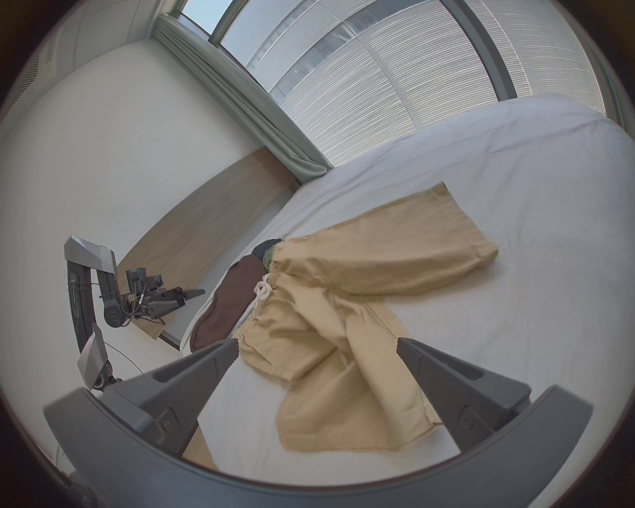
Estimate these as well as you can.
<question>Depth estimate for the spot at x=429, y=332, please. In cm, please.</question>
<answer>Looks like 15.1 centimetres.</answer>
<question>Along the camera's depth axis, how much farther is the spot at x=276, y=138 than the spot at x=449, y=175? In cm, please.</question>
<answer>The spot at x=276, y=138 sits 75.4 centimetres further back.</answer>
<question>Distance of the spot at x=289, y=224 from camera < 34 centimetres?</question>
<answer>no</answer>
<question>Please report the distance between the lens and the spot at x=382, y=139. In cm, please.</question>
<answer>Depth: 98.8 centimetres.</answer>
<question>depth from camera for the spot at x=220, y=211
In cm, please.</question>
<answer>Close to 95.4 centimetres.</answer>
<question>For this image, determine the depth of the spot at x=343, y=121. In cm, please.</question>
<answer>99.5 centimetres, roughly.</answer>
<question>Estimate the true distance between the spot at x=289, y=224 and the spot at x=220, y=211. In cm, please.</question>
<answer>I'd say 52.2 centimetres.</answer>
